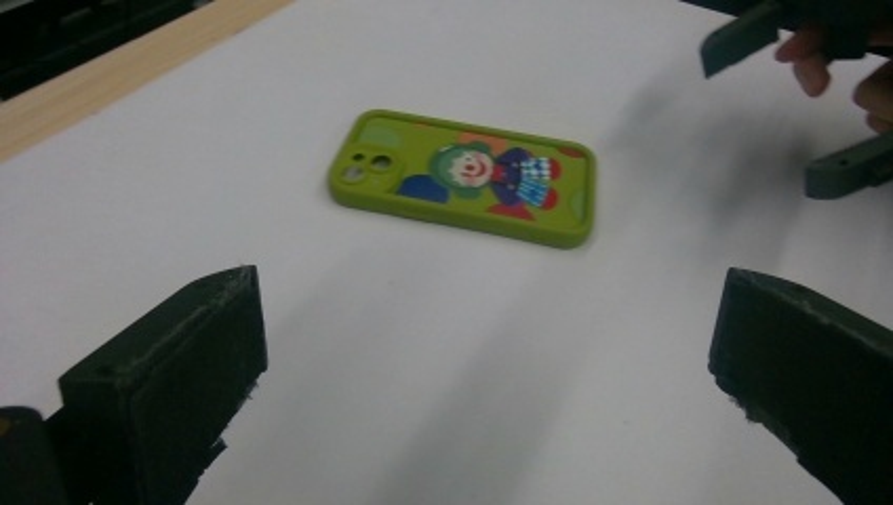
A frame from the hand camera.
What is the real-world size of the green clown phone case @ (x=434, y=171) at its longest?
14.7 cm
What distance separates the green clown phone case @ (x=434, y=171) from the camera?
26.2 cm
